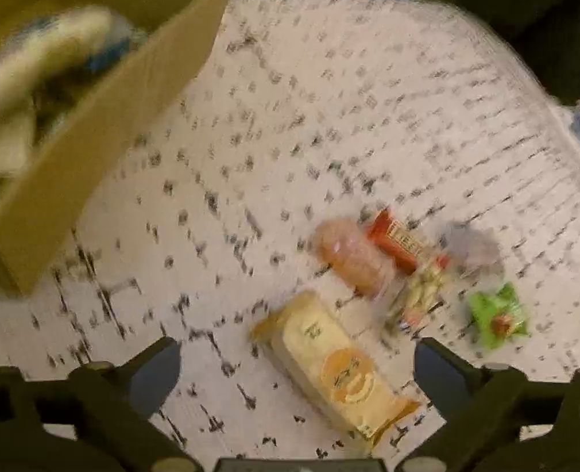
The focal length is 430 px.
1. Compared with the bed at [361, 100], is the cardboard box at [120, 111] closer to the camera? Return a boolean.
True
2. Compared with point [263, 68], is point [20, 364] closer to the camera? Return a boolean.
True
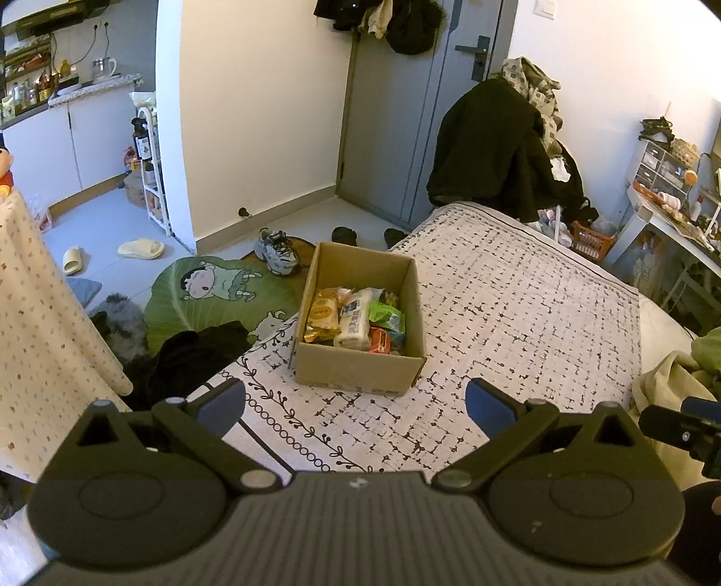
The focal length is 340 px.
3. Compared with the box at [361, 361], is the bed at [518, 316] closer to the camera? Return a boolean.
False
4. Compared with point [71, 237], is point [74, 359] closer to the camera? Return a boolean.
True
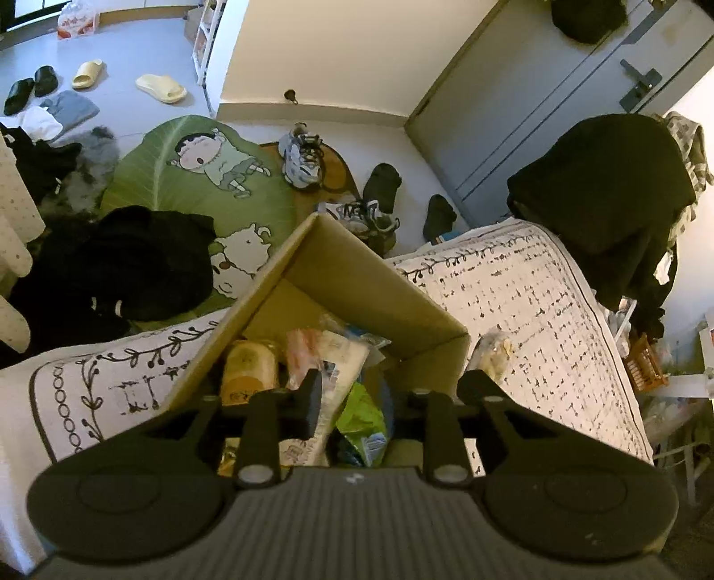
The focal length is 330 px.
5. Compared with point [321, 65], is the yellow-orange pack at [247, 370] closer to the camera? Return a boolean.
True
6. Compared with the green bag at [361, 415], is point [444, 350] closer to the camera? Return a boolean.
False
